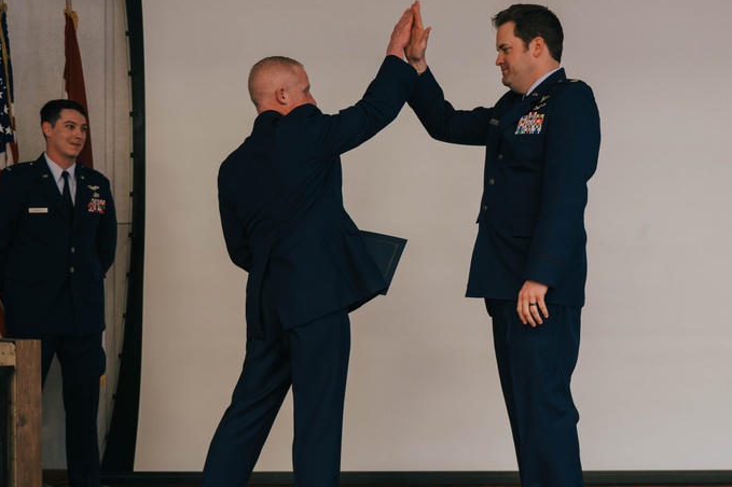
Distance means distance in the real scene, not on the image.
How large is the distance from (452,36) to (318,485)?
8.11 ft

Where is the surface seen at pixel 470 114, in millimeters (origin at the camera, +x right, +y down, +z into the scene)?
(364, -448, 3486)

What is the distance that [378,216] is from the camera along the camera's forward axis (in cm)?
479

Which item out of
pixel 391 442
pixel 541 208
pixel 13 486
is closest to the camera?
pixel 541 208

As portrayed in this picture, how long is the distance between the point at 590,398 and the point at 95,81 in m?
2.83

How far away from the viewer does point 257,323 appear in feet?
10.5

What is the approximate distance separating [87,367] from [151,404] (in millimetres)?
613

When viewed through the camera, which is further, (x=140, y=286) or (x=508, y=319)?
(x=140, y=286)

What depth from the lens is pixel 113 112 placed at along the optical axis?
4.96 meters

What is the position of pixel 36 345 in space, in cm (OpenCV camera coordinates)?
(-120, 37, 374)

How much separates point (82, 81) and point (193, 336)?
132 centimetres

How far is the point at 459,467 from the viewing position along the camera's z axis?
468cm

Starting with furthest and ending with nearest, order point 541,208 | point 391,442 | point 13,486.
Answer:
point 391,442 → point 13,486 → point 541,208

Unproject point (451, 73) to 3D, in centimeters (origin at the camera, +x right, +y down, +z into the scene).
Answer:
(41, -81, 478)

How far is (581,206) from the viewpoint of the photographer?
2.97 m

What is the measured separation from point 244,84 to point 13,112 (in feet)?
3.67

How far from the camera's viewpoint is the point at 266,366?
10.6 ft

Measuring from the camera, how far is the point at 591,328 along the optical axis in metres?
4.72

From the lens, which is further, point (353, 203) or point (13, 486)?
point (353, 203)

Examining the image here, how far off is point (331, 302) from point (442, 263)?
1.71 meters

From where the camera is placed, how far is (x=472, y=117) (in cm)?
348

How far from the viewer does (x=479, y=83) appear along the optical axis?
4.75 meters

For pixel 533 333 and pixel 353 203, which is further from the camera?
pixel 353 203
